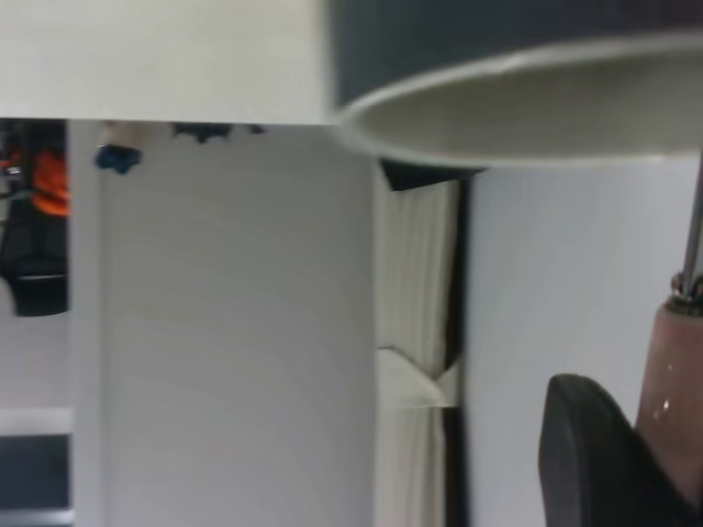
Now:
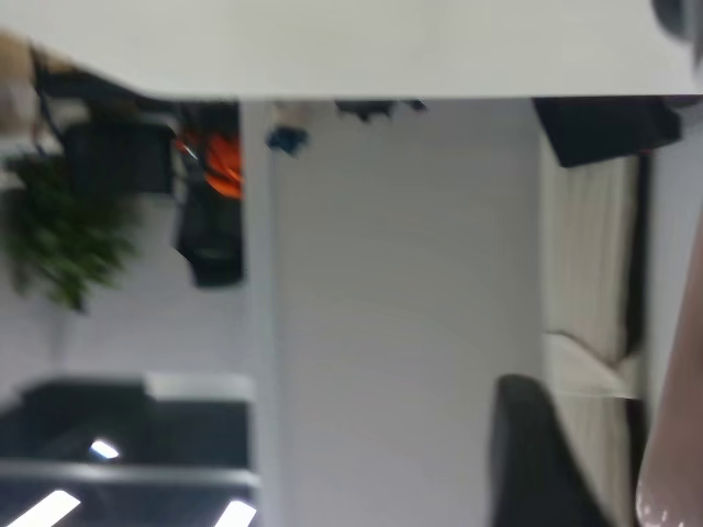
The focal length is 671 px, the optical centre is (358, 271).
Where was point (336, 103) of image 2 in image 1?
[172, 124]
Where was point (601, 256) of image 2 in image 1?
[424, 276]
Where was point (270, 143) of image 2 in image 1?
[100, 162]
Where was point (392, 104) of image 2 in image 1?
[230, 128]
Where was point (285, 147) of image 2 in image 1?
[116, 167]
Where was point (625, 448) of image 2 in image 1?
[448, 454]
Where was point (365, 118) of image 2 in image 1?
[202, 139]
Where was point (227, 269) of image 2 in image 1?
[55, 294]
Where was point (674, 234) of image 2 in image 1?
[484, 255]
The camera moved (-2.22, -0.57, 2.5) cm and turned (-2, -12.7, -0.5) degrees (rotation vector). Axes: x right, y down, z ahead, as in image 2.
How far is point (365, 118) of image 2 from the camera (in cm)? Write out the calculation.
Match in image 1: (202, 139)
Lens distortion: small
Corrected for the turn = (202, 139) rotated by (2, 12.7, 0.5) degrees = (354, 117)
Shift in x = 354 - 365 = -11 px
Pixels from centre = 354 - 358 = -4 px
Depth = (focal length * move right - pixels from centre * move ahead) / shift = (671 * (-2.22) - (-4) * 2.5) / (-11) = (-1489.62 - (-10)) / (-11) = -1479.62 / (-11) = 134.5 cm
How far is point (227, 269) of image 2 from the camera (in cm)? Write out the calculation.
Match in image 1: (55, 294)
Lens distortion: small
Corrected for the turn = (55, 294) rotated by (2, 12.7, 0.5) degrees = (220, 268)
Shift in x = 220 - 227 = -7 px, too small to triangulate
Depth by eye ~ 354.0 cm
